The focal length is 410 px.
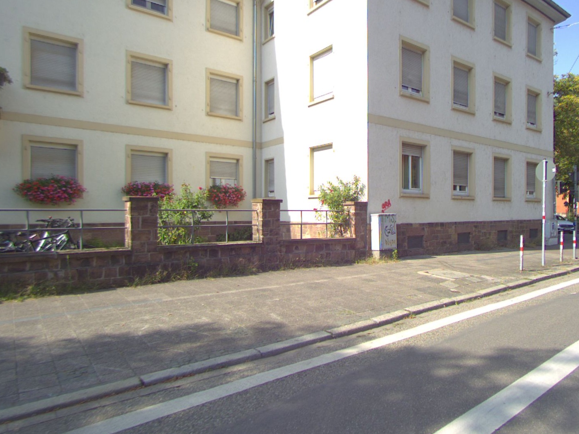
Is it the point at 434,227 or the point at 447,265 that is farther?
the point at 434,227

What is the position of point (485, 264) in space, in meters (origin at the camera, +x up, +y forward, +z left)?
(-1.24, 10.84, -5.37)

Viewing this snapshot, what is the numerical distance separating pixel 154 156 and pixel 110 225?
6783mm

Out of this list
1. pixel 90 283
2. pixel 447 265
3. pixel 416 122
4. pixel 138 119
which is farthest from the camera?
pixel 138 119

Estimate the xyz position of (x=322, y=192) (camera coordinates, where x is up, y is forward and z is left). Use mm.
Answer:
(692, 11728, -968)

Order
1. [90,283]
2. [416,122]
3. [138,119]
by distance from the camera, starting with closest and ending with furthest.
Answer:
[90,283], [416,122], [138,119]

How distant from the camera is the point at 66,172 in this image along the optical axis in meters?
12.7

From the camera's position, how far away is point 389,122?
38.6 feet

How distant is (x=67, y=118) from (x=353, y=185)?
28.8ft

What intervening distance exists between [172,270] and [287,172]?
736 cm

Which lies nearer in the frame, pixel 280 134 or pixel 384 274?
pixel 384 274

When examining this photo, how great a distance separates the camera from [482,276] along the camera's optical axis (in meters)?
8.92

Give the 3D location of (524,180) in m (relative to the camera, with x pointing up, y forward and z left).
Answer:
(1.48, 16.40, -9.80)

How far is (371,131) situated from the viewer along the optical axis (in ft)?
37.2

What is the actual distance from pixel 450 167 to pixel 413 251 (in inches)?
130

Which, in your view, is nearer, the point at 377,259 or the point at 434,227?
the point at 377,259

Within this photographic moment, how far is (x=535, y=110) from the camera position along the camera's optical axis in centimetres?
1713

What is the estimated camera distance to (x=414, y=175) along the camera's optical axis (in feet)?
45.6

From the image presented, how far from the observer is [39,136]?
12.1 metres

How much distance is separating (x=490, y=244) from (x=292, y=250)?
8711 millimetres

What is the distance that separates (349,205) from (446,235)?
4.26 metres

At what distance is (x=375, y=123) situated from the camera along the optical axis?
1146 cm

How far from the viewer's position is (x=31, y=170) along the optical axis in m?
12.2
